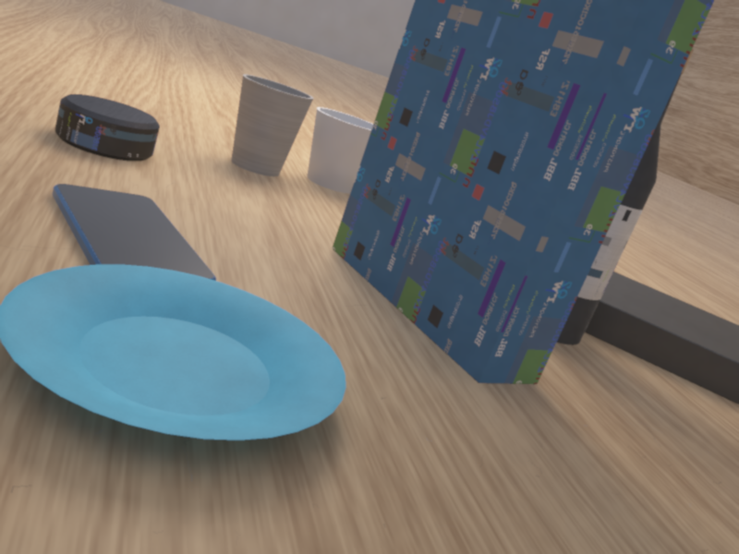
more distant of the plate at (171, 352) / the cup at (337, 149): The cup.
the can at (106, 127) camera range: 59.6 cm.
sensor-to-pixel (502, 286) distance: 41.6 cm.
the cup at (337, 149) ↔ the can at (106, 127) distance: 25.1 cm.
